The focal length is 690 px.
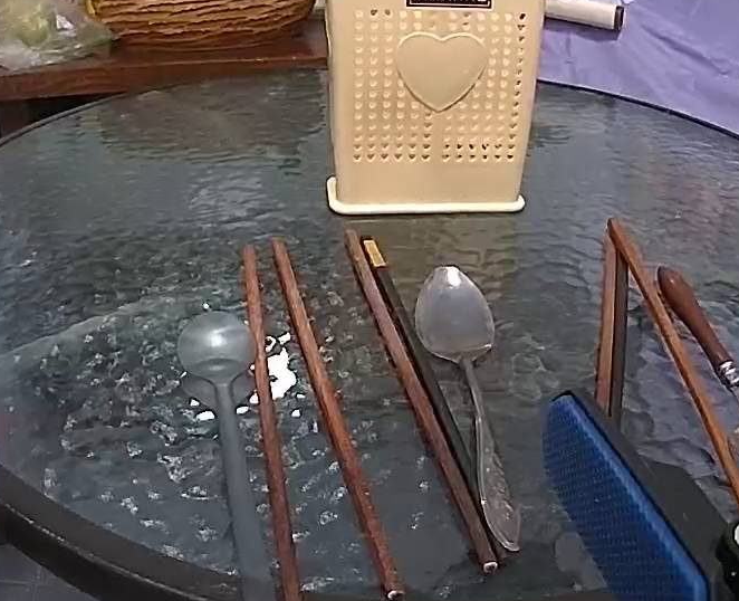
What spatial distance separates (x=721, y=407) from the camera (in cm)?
28.3

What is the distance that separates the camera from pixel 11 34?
85.3 cm

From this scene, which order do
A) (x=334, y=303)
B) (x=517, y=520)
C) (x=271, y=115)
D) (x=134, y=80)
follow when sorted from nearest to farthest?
(x=517, y=520)
(x=334, y=303)
(x=271, y=115)
(x=134, y=80)

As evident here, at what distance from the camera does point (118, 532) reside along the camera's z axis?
0.215 metres

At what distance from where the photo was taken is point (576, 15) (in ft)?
2.987

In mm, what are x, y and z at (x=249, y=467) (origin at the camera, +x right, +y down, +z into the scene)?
(-43, 63, 249)

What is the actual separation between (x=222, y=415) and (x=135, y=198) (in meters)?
0.249

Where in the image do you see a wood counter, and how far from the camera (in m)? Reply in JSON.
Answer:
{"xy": [48, 79], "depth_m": 0.843}

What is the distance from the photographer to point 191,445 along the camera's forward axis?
257 mm

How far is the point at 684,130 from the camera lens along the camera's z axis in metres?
0.664

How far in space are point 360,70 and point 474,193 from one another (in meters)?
0.116

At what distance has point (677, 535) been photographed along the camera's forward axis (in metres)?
0.078

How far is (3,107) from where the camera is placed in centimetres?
87.1

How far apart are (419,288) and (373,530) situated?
0.567 ft

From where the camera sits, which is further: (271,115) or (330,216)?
(271,115)

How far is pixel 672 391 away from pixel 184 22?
0.838 meters

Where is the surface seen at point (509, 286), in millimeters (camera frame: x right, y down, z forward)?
(78, -7, 378)

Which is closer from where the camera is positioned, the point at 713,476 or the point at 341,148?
the point at 713,476
